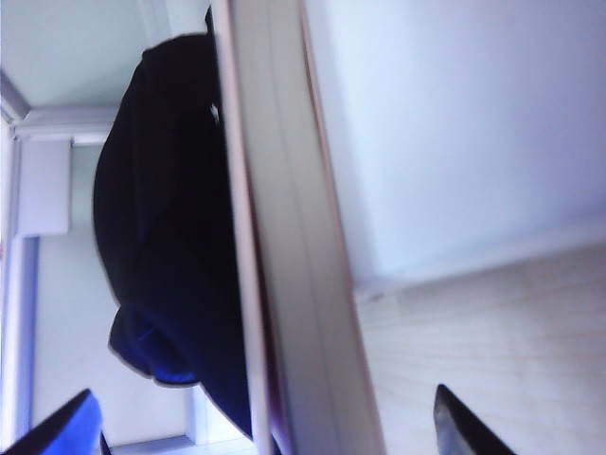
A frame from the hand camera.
What's the depth to the surface at 389,298?
1: 36.9 centimeters
2: 22.0 centimeters

2

What's the depth to the surface at 100,306?
1: 75.0 centimeters
2: 110.6 centimeters
3: 163.1 centimeters

1

What's the depth to the surface at 8,279?
1: 116.9 centimeters
2: 191.6 centimeters
3: 314.1 centimeters
4: 71.3 centimeters

4

What's the depth to the surface at 577,434?
1: 10.7 centimeters
2: 5.6 centimeters

1

